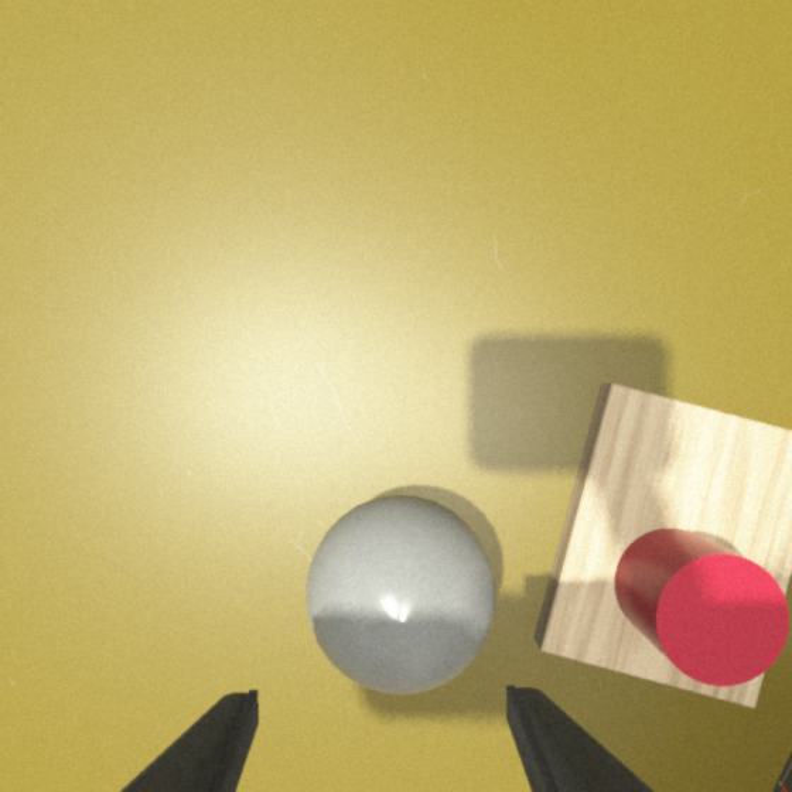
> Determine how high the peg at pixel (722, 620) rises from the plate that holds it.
around 24 mm
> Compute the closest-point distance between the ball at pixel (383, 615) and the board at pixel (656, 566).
around 20 mm
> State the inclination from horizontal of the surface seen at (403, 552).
around 37 deg
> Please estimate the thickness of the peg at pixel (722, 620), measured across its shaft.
around 28 mm
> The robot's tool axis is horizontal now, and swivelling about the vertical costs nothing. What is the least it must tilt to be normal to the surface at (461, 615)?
around 54 deg
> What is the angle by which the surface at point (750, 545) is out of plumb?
around 90 deg
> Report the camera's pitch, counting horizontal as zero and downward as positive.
around 89 deg
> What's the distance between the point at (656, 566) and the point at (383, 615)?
around 62 mm
